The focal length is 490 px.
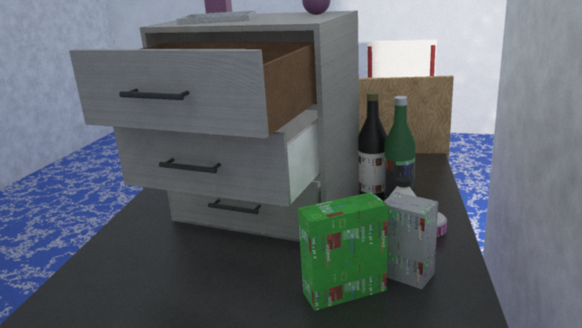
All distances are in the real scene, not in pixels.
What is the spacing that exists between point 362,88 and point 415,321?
35.49 inches

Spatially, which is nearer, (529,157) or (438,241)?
(438,241)

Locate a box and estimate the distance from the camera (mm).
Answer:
(343, 249), 904 mm

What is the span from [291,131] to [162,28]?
380mm

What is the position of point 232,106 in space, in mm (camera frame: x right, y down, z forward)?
(-100, -97, 832)

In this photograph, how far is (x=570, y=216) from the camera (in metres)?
0.976

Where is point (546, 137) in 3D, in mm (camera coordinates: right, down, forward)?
(581, -60, 1116)

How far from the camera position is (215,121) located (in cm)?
85.6

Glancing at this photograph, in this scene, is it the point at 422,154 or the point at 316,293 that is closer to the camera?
the point at 316,293

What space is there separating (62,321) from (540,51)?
1196 millimetres

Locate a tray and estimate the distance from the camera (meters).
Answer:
[217, 19], 1.112 meters

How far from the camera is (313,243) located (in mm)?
876

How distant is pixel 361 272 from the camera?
935mm

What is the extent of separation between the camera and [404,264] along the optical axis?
3.193 ft

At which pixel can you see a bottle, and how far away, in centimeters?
(399, 150), 119.1 centimeters

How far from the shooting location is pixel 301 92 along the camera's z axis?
3.154 feet

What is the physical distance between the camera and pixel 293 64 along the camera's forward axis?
0.911 m

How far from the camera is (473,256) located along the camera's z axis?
1.064 meters

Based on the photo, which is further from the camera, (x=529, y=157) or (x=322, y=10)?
(x=529, y=157)

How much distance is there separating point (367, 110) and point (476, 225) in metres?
1.574
